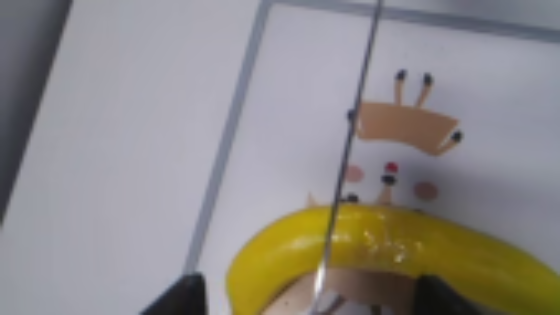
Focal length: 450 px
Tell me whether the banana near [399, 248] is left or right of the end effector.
Right
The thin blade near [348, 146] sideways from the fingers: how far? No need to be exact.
Right: 0.03 meters
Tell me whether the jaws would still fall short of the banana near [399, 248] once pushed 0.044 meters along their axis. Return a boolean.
True
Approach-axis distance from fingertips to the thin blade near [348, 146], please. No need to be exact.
~0.17 meters
